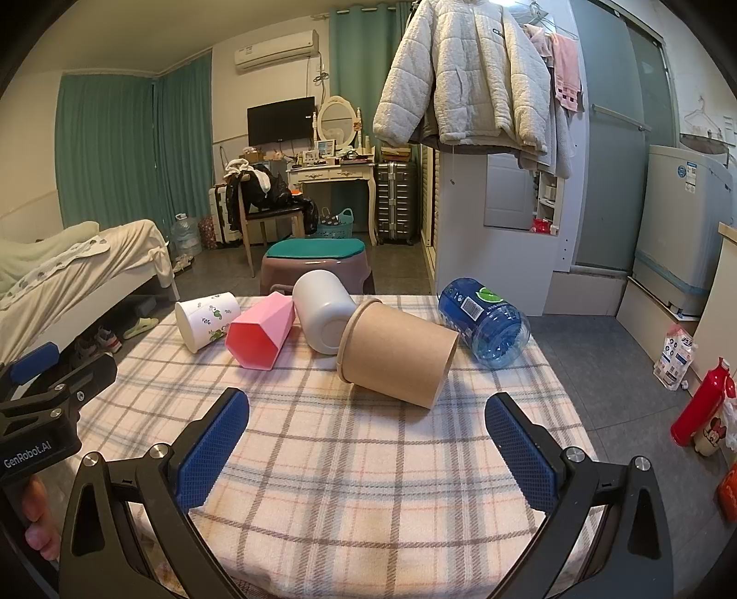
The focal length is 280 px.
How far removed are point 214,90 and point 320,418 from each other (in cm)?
367.2

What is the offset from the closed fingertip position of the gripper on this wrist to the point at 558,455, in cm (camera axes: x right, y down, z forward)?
(5.5, 0.7, -6.7)

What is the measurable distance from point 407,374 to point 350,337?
0.06 metres

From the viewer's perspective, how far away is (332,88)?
6.906ft

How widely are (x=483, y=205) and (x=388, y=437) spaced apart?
1.13 meters

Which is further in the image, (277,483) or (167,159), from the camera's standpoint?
(167,159)

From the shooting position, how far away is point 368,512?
164 millimetres

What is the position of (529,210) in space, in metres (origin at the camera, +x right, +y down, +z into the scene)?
(1.878, -1.150, 2.790)

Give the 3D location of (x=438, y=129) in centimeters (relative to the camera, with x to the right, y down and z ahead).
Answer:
(24.9, -63.7, 84.1)

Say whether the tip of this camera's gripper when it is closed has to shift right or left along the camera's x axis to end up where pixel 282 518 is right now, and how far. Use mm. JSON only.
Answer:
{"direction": "left", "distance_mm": 63}

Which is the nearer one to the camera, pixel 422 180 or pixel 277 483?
pixel 277 483

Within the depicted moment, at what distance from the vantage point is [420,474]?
0.622 ft

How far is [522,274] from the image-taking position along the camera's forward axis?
1224 mm

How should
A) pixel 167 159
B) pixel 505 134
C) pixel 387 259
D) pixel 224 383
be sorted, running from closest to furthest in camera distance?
pixel 224 383, pixel 505 134, pixel 387 259, pixel 167 159

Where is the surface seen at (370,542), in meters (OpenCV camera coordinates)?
(0.001, 0.155, 0.142)

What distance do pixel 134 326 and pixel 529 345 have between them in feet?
6.26

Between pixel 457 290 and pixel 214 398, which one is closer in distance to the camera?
pixel 214 398

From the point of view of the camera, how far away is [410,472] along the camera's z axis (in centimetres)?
19.2

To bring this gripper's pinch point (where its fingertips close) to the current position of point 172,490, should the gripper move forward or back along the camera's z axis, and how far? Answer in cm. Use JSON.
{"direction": "back", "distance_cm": 7.9}

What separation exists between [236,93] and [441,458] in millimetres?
3512

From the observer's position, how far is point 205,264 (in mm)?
2268

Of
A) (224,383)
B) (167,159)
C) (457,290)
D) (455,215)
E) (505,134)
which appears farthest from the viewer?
(167,159)

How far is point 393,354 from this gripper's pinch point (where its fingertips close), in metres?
0.10

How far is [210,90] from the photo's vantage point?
218.0 centimetres

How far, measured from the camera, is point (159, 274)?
141.7 cm

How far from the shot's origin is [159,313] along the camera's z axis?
1.48 m

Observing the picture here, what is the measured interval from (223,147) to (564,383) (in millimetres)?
3593
